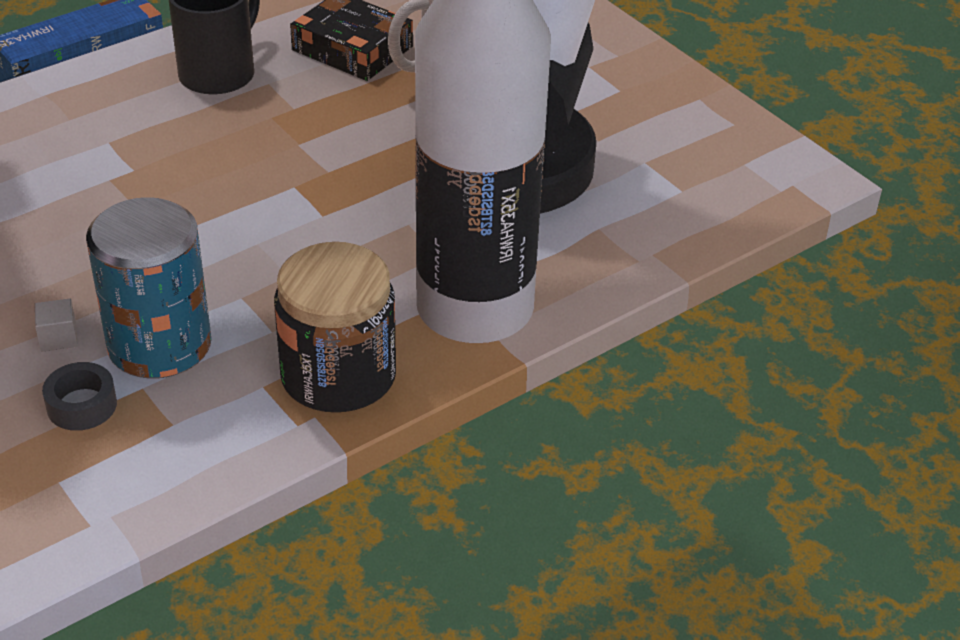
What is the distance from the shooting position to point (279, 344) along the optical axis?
3.484ft

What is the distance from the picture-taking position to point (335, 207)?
1246 mm

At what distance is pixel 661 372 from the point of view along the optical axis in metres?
2.364

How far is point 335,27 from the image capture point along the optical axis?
1.387 metres

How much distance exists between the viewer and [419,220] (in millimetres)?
1092

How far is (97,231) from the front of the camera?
3.429ft

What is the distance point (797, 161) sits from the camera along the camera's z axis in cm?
130.6

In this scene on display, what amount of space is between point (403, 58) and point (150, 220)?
358mm

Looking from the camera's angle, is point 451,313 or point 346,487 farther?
point 346,487

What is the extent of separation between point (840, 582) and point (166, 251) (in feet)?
4.306

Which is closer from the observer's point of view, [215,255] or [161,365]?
[161,365]

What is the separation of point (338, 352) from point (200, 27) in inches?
16.20

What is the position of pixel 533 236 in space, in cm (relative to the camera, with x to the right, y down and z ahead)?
(3.8, -5.9, 109.7)

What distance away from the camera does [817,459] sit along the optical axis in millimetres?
2240

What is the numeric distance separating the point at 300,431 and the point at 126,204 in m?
0.196

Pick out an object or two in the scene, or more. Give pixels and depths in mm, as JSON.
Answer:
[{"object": "can", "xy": [150, 286], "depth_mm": 1037}, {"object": "box", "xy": [348, 36], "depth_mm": 1377}]

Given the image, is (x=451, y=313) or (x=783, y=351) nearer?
(x=451, y=313)

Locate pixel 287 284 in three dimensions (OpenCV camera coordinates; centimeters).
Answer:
(-12.7, -2.3, 103.3)
